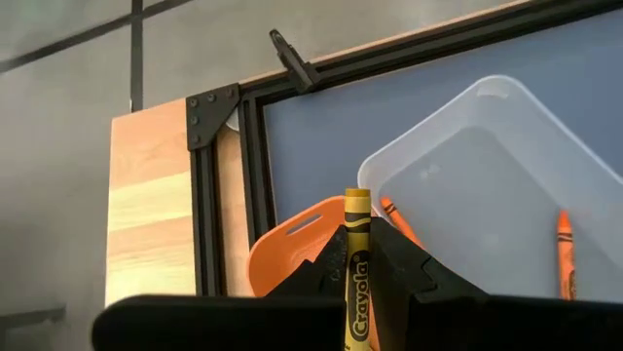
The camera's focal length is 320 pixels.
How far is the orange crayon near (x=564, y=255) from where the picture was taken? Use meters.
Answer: 0.226 meters
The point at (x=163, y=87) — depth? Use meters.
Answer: 1.503 meters
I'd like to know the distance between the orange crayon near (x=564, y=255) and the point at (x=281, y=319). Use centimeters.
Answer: 27.0 centimeters
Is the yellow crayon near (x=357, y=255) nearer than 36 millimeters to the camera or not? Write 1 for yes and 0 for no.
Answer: 0
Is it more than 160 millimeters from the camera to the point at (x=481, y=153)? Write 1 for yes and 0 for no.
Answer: 1
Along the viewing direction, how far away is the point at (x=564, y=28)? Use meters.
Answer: 0.271 meters
